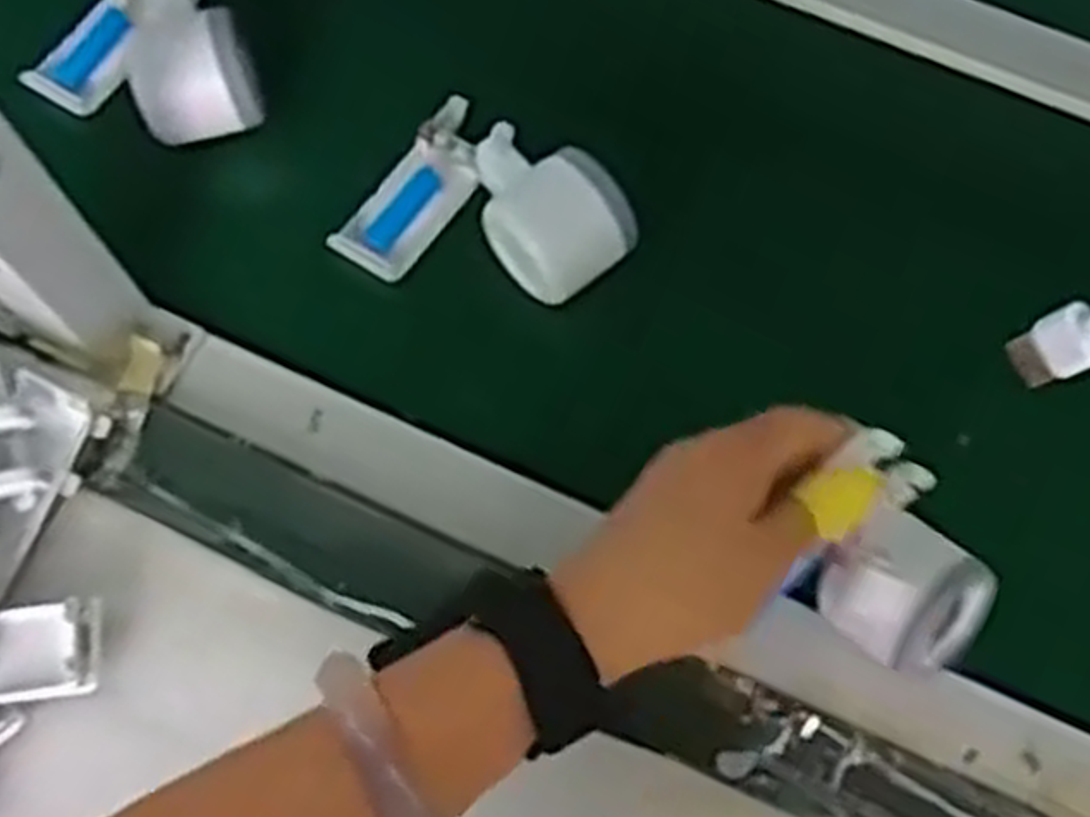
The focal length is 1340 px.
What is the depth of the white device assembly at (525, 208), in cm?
65.3
